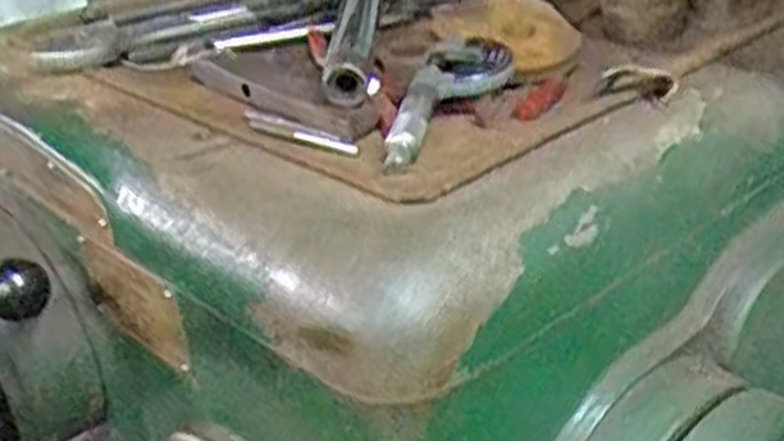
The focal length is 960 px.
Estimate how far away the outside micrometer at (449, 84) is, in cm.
51.2
